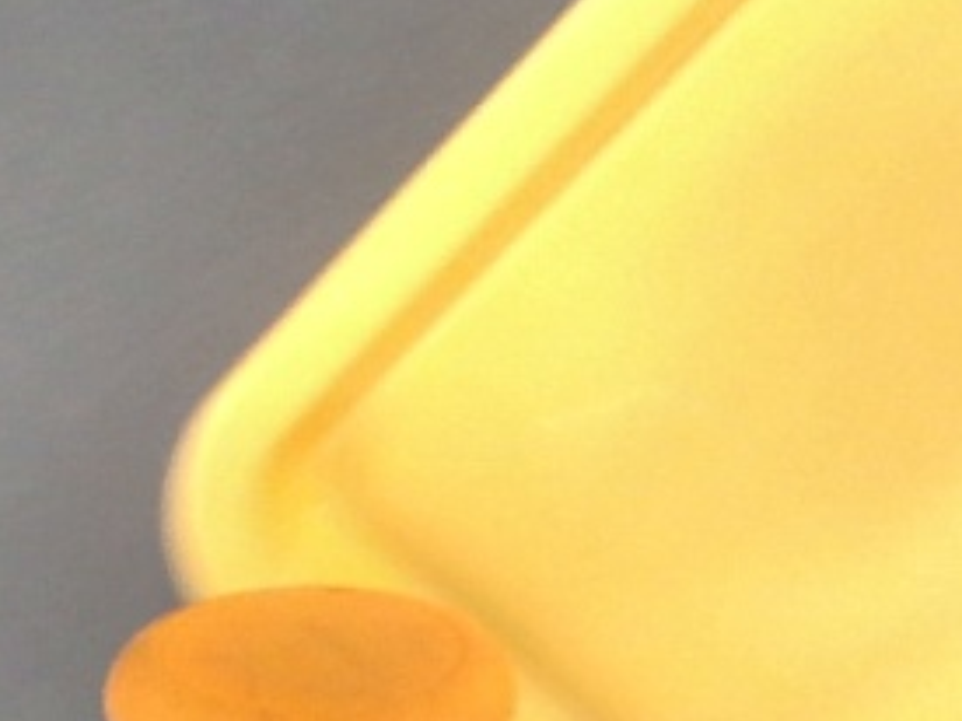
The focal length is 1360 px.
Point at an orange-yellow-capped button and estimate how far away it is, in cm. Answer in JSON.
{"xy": [299, 701], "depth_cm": 12.6}
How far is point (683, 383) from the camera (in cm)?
26.9
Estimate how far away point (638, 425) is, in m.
0.27
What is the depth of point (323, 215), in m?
0.26
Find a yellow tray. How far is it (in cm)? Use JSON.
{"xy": [904, 362], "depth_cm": 26.6}
